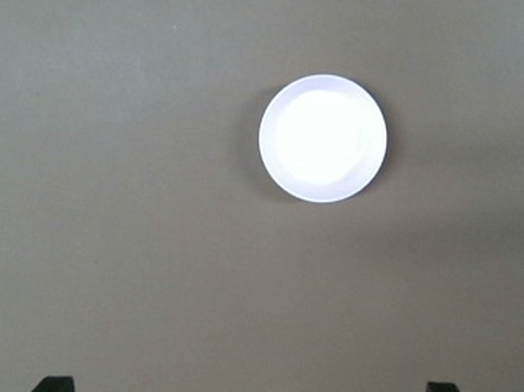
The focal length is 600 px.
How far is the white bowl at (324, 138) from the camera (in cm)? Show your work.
Physical size ≈ 12.7 cm
Opposite edges: (276, 184), (369, 92)
Size in pixels = √((369 − 276)² + (184 − 92)²) = 131 px
Distance = focal length × physical size ÷ size in pixels = 600 × 12.7 ÷ 131 = 58.2 cm
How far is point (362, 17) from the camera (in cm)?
58.3
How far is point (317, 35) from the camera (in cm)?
58.8
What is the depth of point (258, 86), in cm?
59.6
